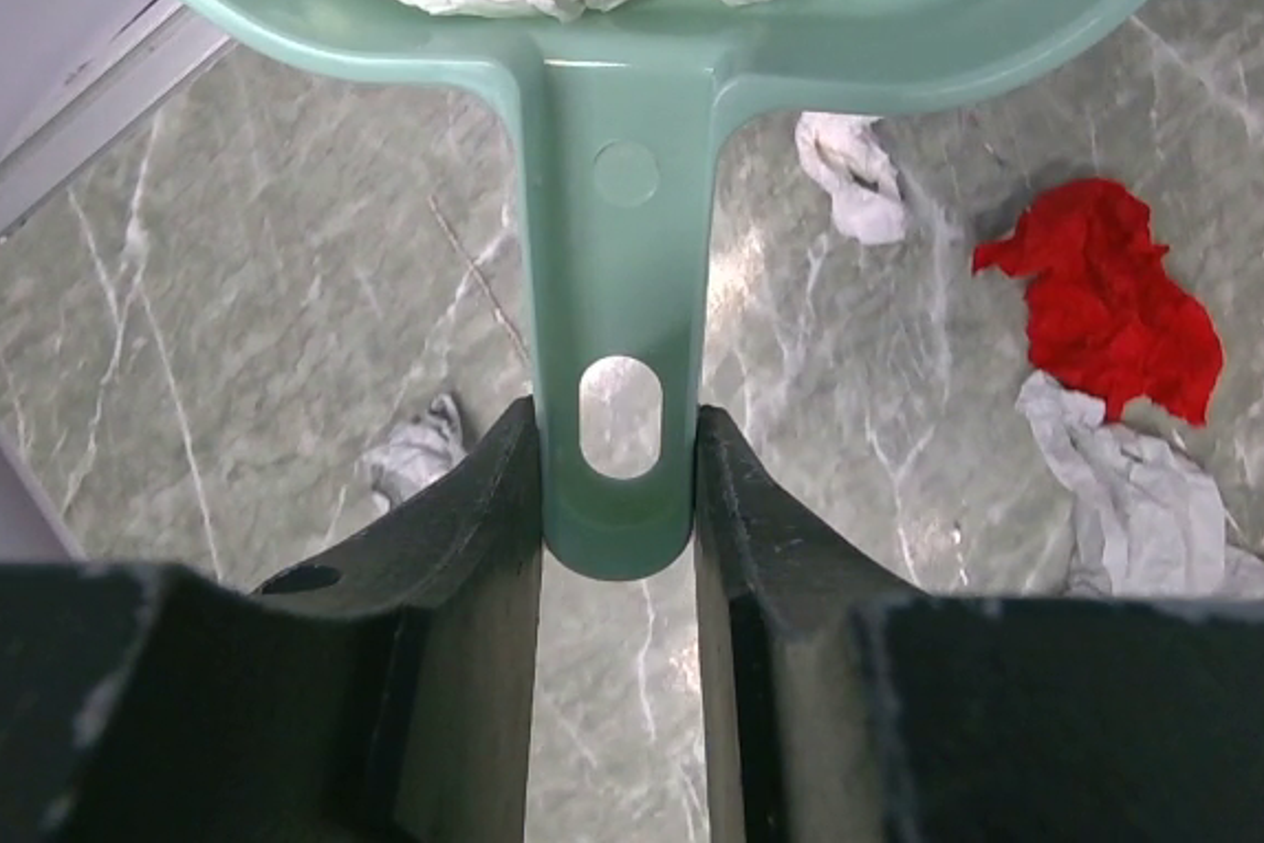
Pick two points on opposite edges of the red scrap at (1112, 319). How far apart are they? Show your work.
Real size ≈ 10.2 cm
Opposite edges: (1036, 201), (1172, 412)
Size in pixels = √((1172 − 1036)² + (412 − 201)²) = 251 px
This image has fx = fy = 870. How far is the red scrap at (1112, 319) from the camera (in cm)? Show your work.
Depth = focal length × real size / size in pixels = 870 × 10.2 / 251 = 35.4 cm
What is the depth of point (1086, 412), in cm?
35.3
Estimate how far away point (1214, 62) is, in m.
0.347
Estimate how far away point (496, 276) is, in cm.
40.9
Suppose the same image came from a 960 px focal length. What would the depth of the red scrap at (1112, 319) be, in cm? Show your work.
Depth = focal length × real size / size in pixels = 960 × 10.2 / 251 = 39.0 cm
